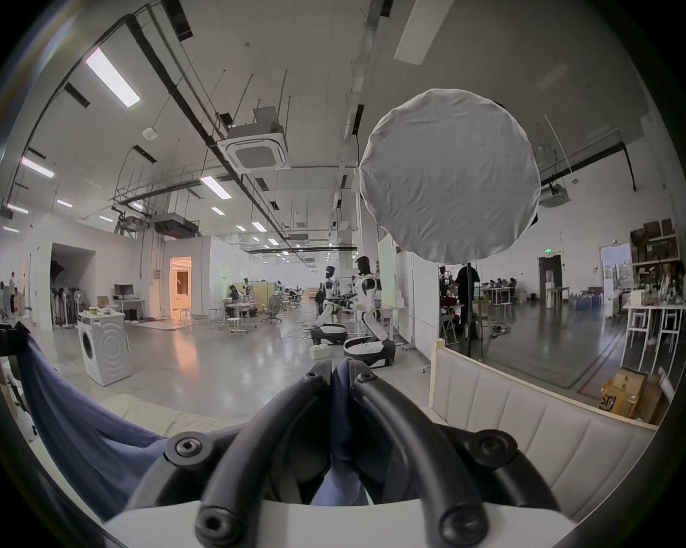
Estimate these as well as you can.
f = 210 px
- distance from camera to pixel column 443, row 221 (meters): 0.877
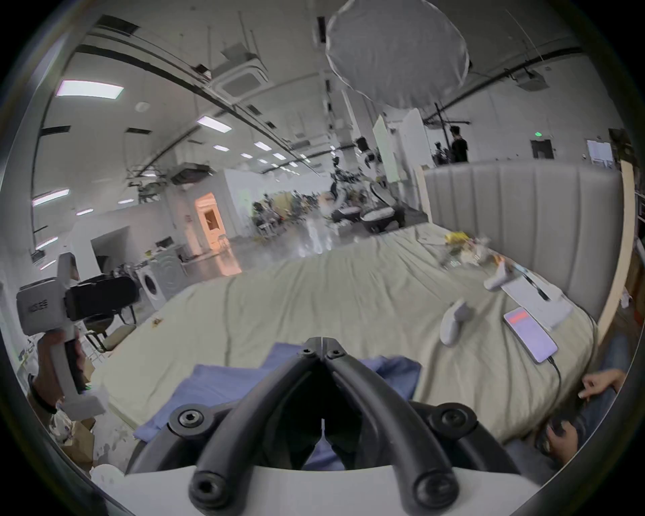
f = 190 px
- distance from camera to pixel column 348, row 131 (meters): 6.795
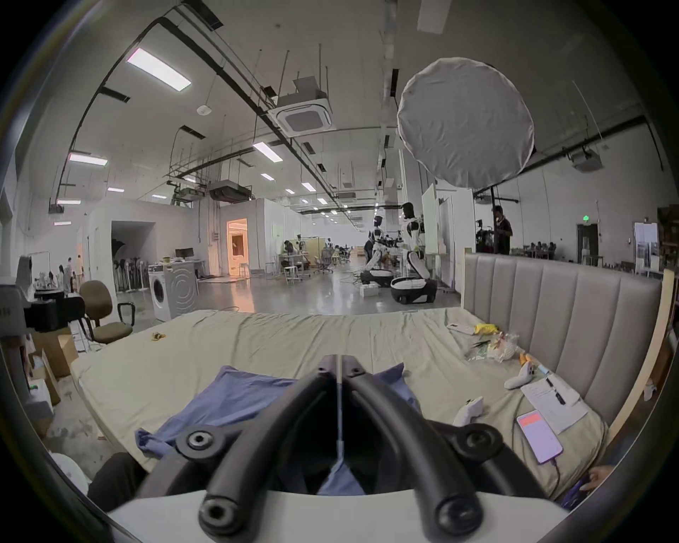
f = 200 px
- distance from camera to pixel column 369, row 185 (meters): 8.180
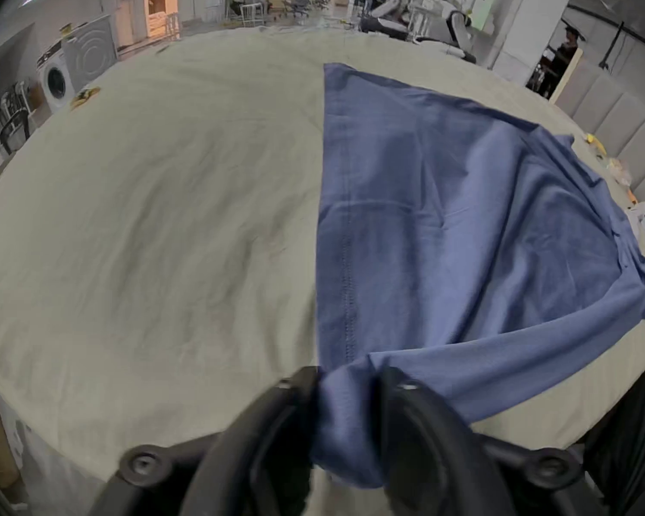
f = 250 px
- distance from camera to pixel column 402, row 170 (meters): 0.186
